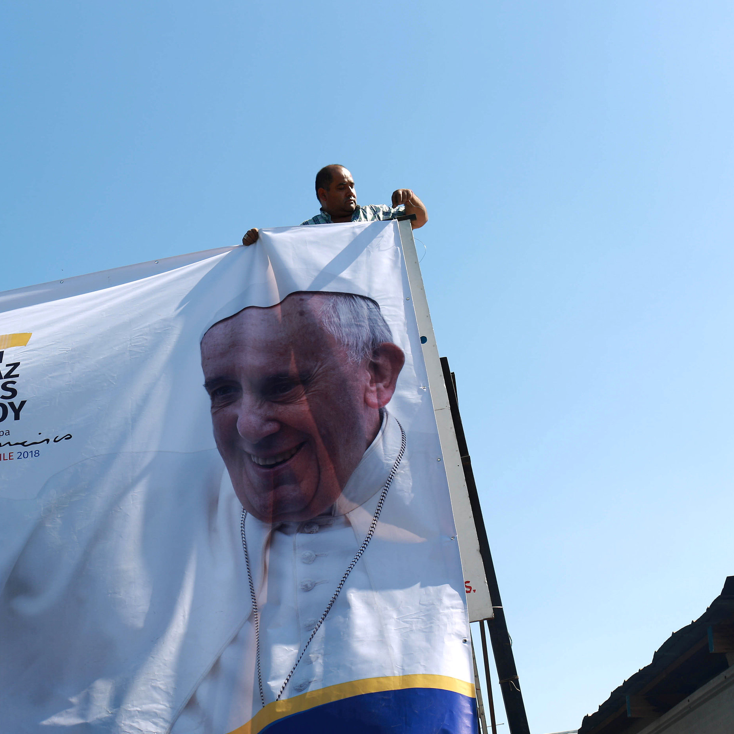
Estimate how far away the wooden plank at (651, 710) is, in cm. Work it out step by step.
Endpoints: (625, 704), (673, 706)
Actual size ≈ 27.1 cm
Size in pixels = √((673 - 625)² + (706 - 704)²) = 48 px
Focal length ≈ 900 px
Distance from the camera = focal length · actual size / size in pixels = 900 · 27.1 / 48 = 508.1 cm
